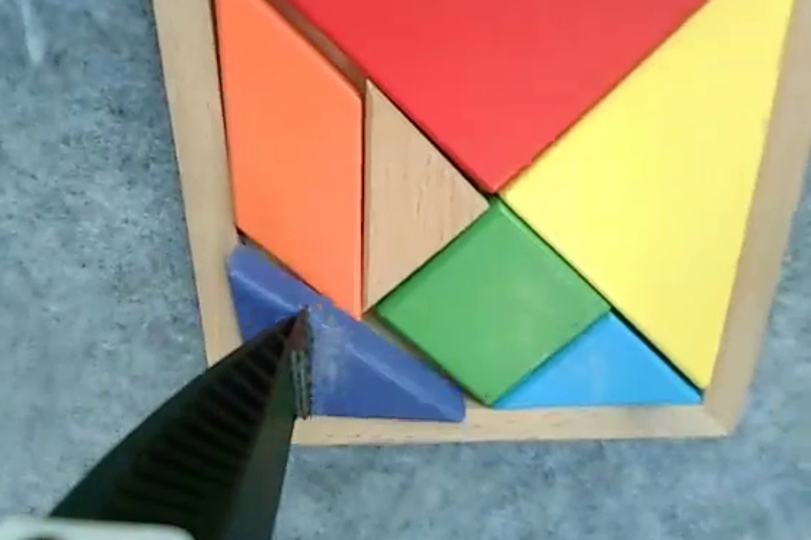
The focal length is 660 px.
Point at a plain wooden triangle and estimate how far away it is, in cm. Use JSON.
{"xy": [411, 197], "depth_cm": 13.0}
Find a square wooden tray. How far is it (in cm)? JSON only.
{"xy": [178, 104], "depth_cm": 12.6}
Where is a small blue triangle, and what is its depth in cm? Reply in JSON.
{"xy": [600, 373], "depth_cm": 14.6}
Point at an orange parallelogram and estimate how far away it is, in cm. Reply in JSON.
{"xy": [289, 147], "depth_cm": 12.7}
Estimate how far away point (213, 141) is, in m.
0.13
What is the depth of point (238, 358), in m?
0.11
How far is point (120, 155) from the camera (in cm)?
13.5
